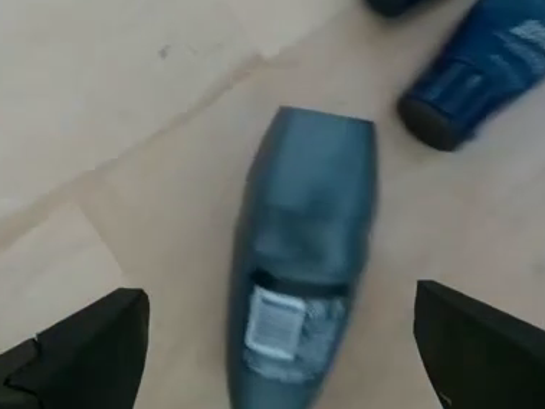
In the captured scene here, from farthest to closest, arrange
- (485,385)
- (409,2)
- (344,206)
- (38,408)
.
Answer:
(409,2)
(344,206)
(485,385)
(38,408)

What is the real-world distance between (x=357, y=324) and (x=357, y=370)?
0.72 inches

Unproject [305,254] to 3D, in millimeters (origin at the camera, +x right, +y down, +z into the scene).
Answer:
(10, 16, 152)

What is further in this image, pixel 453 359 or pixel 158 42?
pixel 158 42

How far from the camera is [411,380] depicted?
186 millimetres

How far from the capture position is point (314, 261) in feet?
0.502

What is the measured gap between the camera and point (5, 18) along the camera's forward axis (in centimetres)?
17.7

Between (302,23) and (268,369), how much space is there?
0.430 feet

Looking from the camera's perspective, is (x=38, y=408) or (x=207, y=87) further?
(x=207, y=87)

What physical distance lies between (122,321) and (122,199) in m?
0.104

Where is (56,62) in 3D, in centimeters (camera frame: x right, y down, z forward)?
(-8.5, -5.6, 17.8)

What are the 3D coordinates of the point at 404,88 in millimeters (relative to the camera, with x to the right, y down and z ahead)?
(51, -45, 187)

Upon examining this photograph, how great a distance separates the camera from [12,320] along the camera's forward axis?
0.176 meters

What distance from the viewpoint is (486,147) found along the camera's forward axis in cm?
18.9

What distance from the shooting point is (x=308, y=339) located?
0.524 ft

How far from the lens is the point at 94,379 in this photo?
2.83 inches

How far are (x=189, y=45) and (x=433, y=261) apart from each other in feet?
0.419

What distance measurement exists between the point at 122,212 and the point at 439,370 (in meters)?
0.128

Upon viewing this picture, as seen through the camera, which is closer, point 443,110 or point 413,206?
point 443,110

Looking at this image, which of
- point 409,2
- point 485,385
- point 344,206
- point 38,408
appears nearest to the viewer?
point 38,408

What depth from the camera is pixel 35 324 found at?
0.176 metres

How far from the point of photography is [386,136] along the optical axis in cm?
18.6
